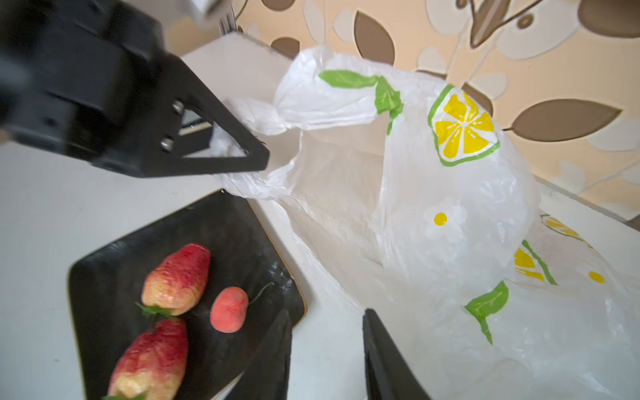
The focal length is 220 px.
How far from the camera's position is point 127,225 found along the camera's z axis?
0.305m

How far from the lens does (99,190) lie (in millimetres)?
329

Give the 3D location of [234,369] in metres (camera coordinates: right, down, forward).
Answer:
(-0.092, 0.162, 0.221)

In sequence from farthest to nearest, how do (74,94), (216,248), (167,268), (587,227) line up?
(587,227), (216,248), (167,268), (74,94)

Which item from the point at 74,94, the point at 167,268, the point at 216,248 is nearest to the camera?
the point at 74,94

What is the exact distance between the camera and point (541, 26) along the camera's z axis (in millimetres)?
300

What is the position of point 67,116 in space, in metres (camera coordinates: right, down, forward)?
(-0.100, -0.028, 0.086)

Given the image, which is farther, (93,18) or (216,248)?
(216,248)

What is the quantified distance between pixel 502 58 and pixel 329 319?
43.2cm

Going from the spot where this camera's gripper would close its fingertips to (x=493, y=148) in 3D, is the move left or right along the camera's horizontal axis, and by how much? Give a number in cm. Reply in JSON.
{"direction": "right", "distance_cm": 11.1}

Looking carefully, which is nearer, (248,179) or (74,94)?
(74,94)

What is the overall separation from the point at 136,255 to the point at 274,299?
0.179 metres

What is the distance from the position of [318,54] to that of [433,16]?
1.093 ft

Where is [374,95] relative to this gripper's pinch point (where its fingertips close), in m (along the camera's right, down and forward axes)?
(0.032, -0.111, 0.053)

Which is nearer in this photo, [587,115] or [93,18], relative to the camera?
[93,18]

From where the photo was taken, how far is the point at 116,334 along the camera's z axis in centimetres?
23.2

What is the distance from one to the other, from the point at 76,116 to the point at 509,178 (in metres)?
0.230

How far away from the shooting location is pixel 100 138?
0.353 feet

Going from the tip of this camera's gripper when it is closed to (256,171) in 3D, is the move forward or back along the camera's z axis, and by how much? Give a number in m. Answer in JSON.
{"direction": "forward", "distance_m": 0.081}

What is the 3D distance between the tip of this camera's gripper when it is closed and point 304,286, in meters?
0.194

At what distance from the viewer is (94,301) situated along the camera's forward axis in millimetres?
243

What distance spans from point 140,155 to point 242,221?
193mm

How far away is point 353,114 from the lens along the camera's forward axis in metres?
0.151

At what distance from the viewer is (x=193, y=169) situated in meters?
0.137

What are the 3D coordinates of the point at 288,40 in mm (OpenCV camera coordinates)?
(-95, -353, 550)

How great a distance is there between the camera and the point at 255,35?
603 mm

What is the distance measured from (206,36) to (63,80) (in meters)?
0.667
